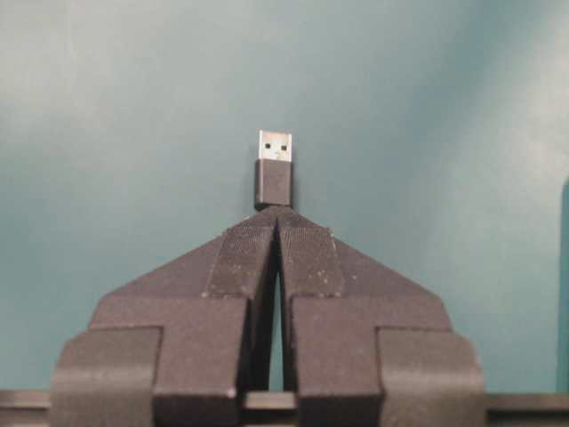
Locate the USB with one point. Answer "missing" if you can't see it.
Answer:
[275, 169]
